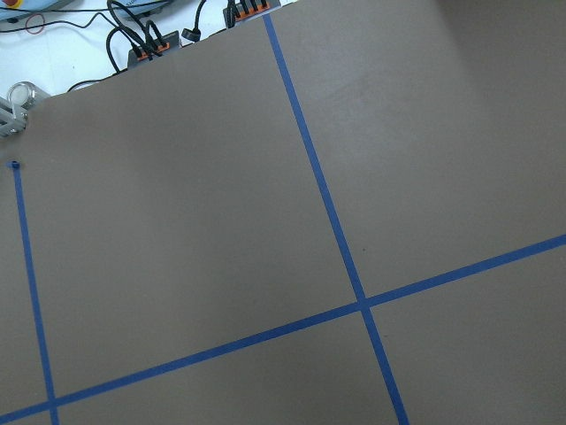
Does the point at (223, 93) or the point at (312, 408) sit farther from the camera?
The point at (223, 93)
